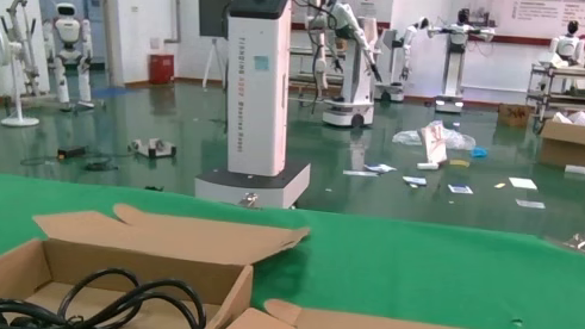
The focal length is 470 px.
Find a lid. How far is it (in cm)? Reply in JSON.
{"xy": [148, 229], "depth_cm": 67.5}
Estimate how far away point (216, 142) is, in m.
4.68
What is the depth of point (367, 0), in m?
6.40
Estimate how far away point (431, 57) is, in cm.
638.9
